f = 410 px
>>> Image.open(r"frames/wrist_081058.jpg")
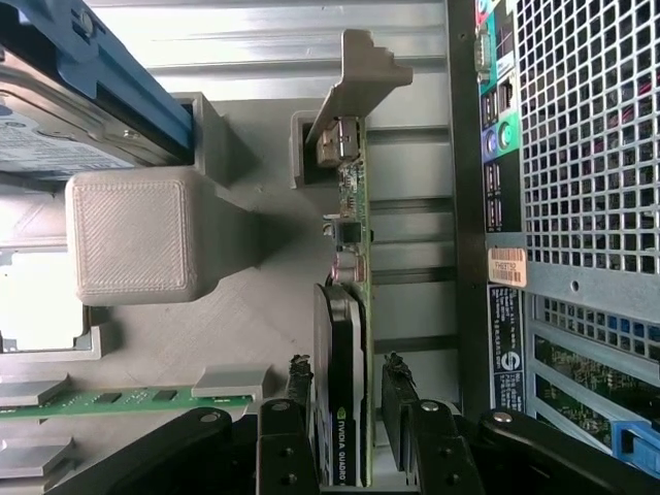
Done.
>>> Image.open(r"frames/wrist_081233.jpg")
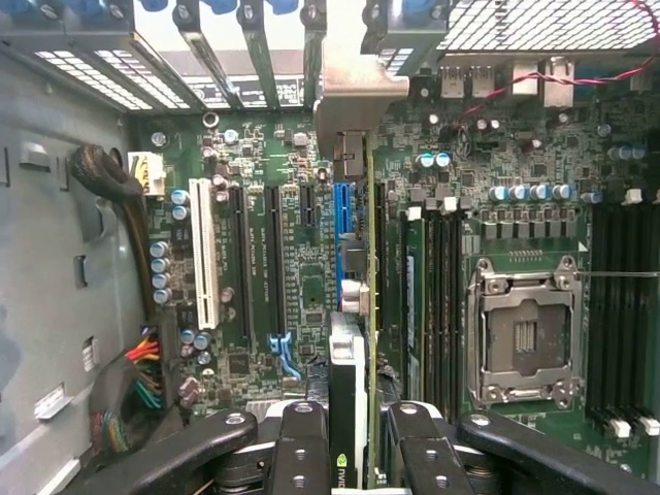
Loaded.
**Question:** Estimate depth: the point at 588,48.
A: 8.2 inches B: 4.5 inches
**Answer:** A: 8.2 inches

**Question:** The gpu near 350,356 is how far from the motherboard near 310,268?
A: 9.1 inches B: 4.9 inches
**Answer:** B: 4.9 inches

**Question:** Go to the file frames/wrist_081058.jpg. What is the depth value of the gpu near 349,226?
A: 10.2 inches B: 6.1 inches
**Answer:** B: 6.1 inches

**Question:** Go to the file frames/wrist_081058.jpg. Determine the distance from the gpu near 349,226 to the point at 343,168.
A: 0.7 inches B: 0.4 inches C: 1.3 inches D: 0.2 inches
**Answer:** C: 1.3 inches

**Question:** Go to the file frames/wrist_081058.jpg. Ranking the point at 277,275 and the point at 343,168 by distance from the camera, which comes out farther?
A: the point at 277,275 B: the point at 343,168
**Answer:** A: the point at 277,275

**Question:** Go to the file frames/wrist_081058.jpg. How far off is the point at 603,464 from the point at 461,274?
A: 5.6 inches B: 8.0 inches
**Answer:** A: 5.6 inches

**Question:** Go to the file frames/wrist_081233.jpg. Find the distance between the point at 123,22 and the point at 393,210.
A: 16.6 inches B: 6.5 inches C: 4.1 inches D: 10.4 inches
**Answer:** B: 6.5 inches

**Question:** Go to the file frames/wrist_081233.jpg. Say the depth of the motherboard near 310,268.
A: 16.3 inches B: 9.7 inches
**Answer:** B: 9.7 inches

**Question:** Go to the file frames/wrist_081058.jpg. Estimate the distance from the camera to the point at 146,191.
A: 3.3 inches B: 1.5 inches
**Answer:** A: 3.3 inches

